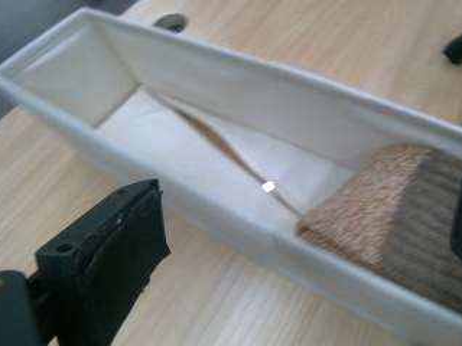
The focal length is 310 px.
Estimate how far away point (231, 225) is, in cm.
20.6
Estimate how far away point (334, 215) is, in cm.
20.3
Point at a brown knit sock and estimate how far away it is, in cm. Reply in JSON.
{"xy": [380, 224], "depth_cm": 19.0}
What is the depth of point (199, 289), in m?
0.250
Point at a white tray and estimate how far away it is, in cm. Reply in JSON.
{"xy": [100, 75], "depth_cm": 31.0}
